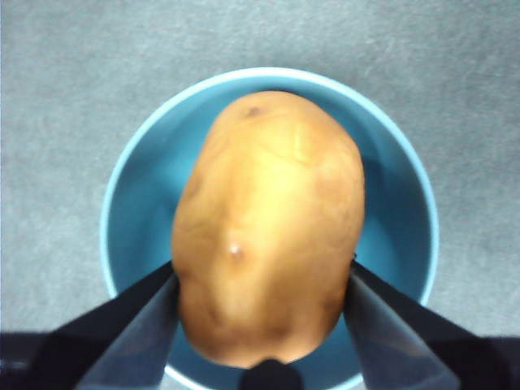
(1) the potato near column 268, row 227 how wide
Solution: approximately 5.4 cm
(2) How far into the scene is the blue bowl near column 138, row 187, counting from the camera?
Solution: approximately 14.8 cm
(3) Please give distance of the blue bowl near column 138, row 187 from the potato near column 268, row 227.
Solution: approximately 7.7 cm
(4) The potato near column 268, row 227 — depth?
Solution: approximately 9.1 cm
